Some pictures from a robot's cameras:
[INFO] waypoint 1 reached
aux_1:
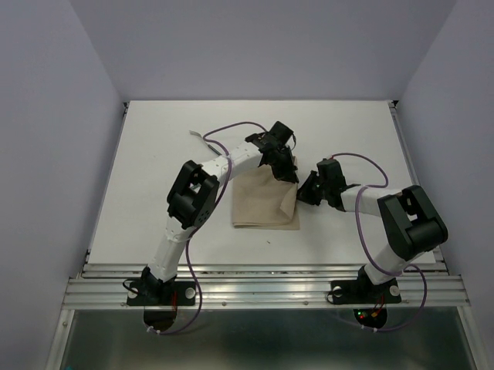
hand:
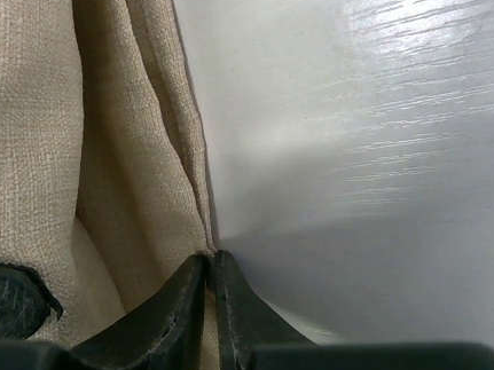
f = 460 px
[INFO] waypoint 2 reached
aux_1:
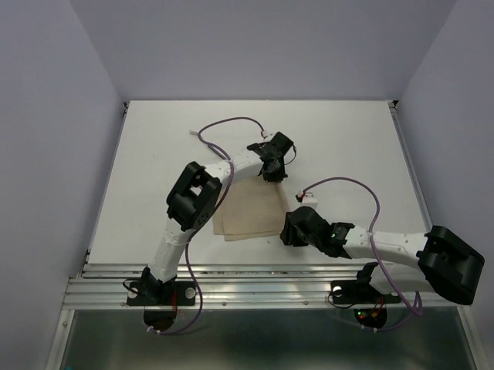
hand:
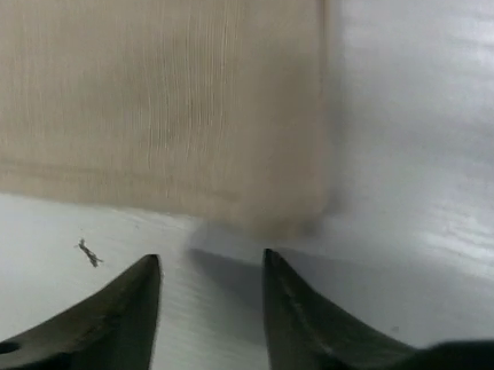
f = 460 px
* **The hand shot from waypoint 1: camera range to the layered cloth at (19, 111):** 0.098 m
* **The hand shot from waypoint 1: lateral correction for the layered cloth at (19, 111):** Left
